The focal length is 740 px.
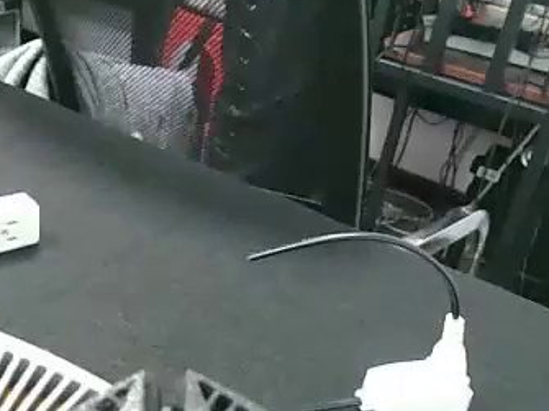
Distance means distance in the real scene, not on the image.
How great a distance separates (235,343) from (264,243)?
119mm

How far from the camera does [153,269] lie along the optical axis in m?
0.468

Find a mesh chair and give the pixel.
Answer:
(192, 30)

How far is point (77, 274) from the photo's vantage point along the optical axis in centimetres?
44.9

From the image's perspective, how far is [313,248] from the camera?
0.524 m

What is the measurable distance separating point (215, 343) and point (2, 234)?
0.514ft

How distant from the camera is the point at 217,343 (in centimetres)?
41.2

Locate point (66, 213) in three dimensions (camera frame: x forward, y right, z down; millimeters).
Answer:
(512, -146, 5)

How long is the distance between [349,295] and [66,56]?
0.472m

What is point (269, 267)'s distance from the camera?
0.493 meters

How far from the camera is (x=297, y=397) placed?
386 mm

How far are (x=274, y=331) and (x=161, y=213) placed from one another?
0.481 ft

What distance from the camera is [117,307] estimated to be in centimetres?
42.6

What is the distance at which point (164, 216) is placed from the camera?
53.1 centimetres

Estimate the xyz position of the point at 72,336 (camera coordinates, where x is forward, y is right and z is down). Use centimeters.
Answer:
(39.6, -11.0, 7.1)
